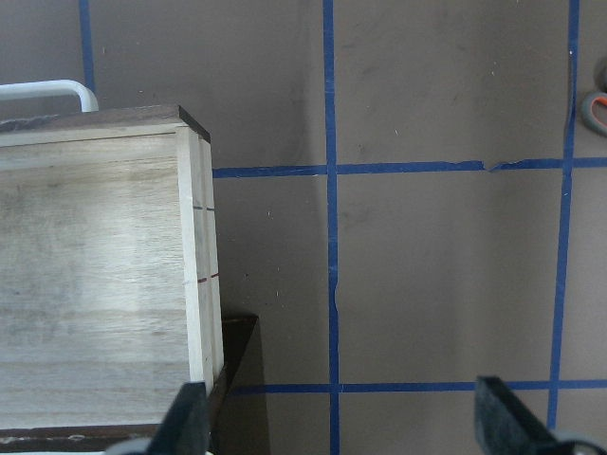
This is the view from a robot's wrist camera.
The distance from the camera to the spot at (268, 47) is 43.6 cm.
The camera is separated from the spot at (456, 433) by 48.9 cm.
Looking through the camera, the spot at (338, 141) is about 44.7 cm away.
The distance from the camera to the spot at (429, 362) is 47.8 cm.
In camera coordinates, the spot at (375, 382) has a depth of 48.3 cm.
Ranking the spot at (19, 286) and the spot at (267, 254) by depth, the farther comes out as the spot at (267, 254).
